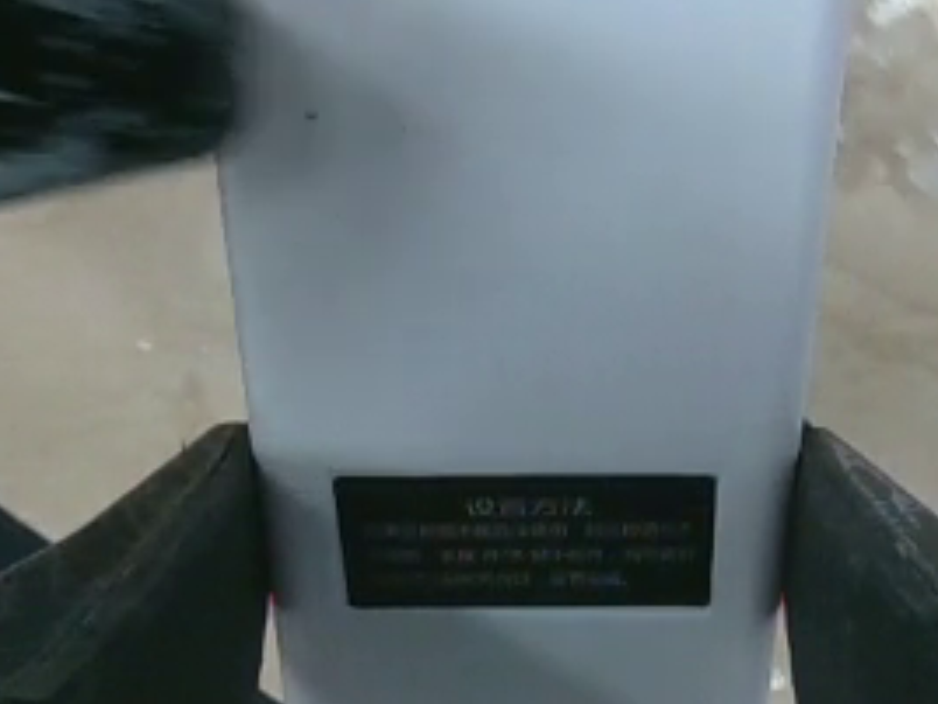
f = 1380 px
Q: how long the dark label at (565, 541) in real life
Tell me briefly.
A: close to 3.5 centimetres
